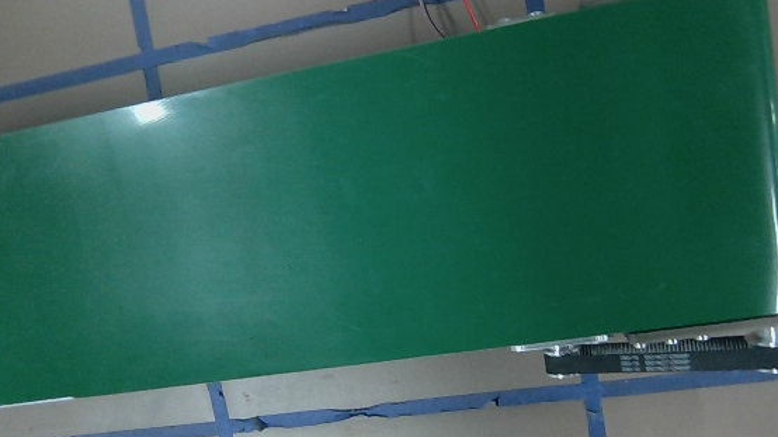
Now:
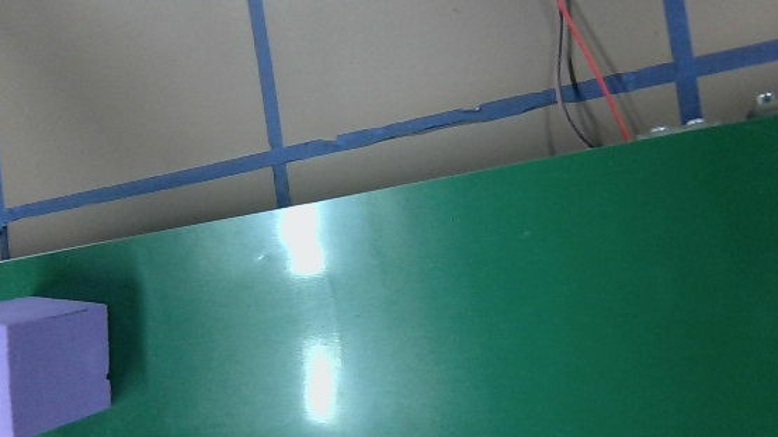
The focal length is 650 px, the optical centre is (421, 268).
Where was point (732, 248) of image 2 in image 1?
[563, 124]
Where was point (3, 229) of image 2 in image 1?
out of view
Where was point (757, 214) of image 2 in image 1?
[583, 93]
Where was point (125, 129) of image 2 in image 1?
out of view
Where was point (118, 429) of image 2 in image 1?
out of view
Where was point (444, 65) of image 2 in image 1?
out of view
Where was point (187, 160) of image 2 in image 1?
[52, 66]
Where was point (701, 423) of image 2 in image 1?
[540, 278]
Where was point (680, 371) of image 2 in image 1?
[522, 235]
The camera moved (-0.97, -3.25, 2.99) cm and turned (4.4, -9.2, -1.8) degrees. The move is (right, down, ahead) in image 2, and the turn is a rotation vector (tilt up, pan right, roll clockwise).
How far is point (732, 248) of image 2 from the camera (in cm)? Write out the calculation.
Match in image 1: (563, 124)
Lens distortion: small
Corrected for the turn = (563, 124) rotated by (-4.4, 9.2, 1.8) degrees = (678, 176)
Parallax in y = 176 - 248 = -72 px
Pixels from centre = 176 - 268 = -92 px
Depth = (focal length * move down - pixels from centre * move ahead) / parallax = (650 * (-3.25) - (-92) * 2.99) / (-72) = (-2112.5 - (-275.08)) / (-72) = -1837.42 / (-72) = 25.5 cm
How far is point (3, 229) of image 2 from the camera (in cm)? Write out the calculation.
Match in image 1: out of view, so can't triangulate
Estimated depth ~ 49.9 cm
